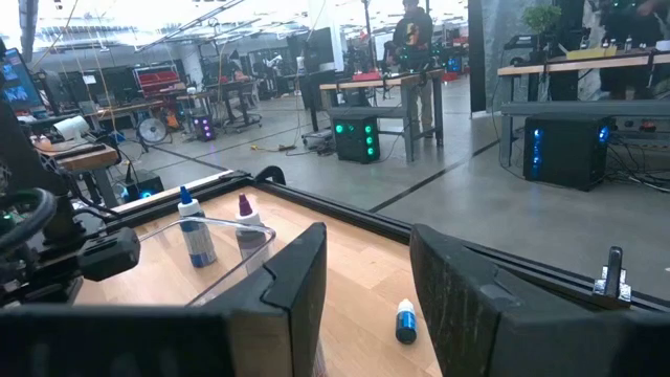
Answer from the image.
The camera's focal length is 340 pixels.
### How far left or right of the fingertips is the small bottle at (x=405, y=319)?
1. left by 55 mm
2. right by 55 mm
2

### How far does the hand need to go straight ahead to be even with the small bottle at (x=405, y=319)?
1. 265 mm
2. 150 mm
2

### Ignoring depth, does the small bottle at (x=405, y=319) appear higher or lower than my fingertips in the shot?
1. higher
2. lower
2

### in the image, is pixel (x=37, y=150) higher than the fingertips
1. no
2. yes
2

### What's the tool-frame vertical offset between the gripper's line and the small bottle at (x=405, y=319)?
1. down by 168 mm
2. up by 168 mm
1

